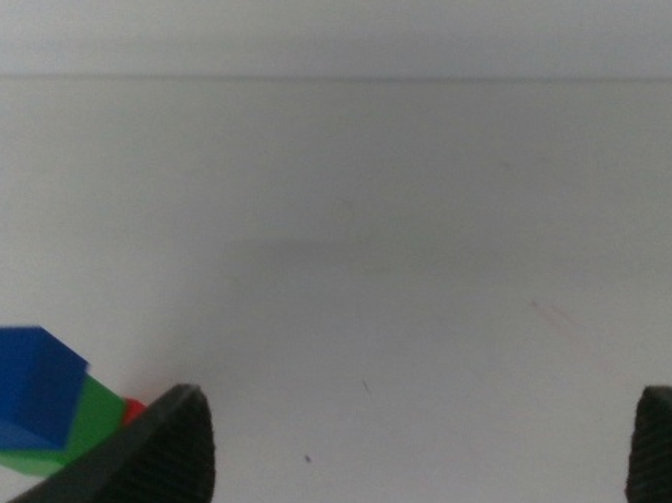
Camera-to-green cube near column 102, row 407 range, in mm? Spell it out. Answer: four hundred seventeen millimetres
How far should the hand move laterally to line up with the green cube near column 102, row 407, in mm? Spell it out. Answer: left: one hundred seventy-six millimetres
